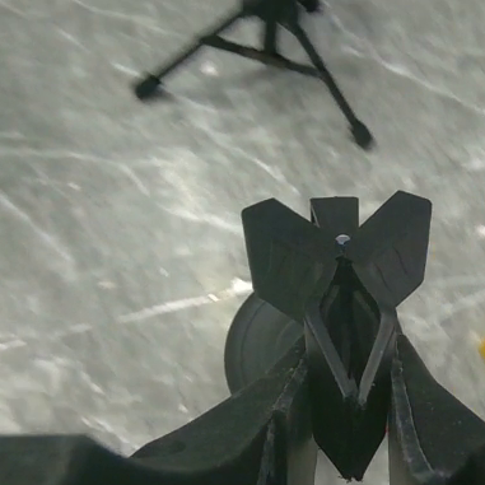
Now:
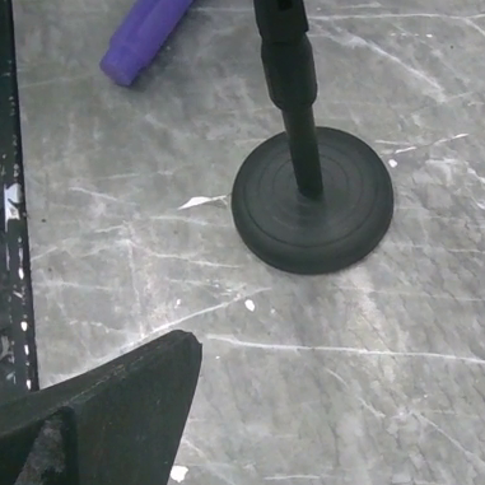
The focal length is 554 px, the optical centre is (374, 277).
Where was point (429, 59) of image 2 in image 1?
[67, 219]
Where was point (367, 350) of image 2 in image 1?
out of view
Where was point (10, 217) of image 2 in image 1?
out of view
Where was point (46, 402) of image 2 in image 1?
on the gripper
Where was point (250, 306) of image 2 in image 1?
out of view
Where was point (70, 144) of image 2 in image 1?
out of view
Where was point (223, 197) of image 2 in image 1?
out of view
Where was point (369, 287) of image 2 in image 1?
out of view
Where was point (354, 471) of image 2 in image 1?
out of view
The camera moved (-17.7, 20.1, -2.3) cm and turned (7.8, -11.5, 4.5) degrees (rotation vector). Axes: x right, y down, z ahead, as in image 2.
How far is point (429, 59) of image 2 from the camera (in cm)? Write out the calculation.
In image 1: (67, 219)
Lens distortion: small
Without the rotation = (67, 219) rotated by (-7.8, 11.5, -4.5) degrees = (199, 315)
Parallax in y = 315 - 59 = 256 px
Pixels from centre = 315 - 277 = 38 px
Depth = (focal length * move down - pixels from centre * move ahead) / parallax = (554 * 20.1 - 38 * (-2.3)) / 256 = (11135.4 - (-87.4)) / 256 = 11222.8 / 256 = 43.8 cm
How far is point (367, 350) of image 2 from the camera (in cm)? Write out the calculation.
In image 1: out of view, so can't triangulate
Depth ~ 34.3 cm
